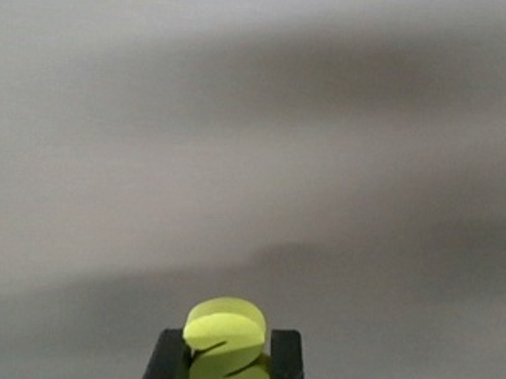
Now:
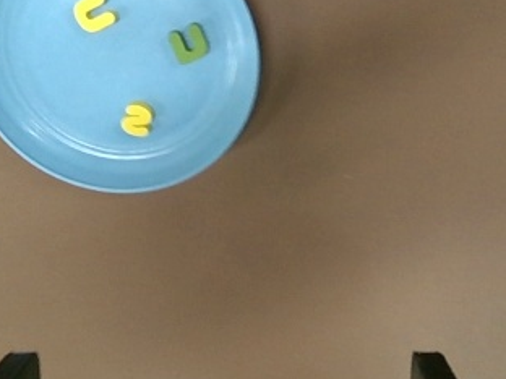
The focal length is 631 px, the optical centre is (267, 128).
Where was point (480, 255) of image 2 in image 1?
out of view
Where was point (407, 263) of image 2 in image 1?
out of view
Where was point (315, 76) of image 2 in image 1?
out of view
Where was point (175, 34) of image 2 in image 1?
out of view
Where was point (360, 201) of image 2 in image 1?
out of view
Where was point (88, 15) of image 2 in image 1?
out of view
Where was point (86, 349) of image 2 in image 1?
out of view
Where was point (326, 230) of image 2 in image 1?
out of view
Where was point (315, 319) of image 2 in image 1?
out of view
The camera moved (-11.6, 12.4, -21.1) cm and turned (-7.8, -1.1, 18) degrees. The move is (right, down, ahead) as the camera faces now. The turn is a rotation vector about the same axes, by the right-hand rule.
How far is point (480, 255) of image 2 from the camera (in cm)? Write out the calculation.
In image 1: out of view, so can't triangulate
Depth by eye ≈ 51.5 cm
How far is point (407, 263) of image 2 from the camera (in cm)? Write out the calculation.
In image 1: out of view, so can't triangulate
Depth by eye ≈ 51.6 cm
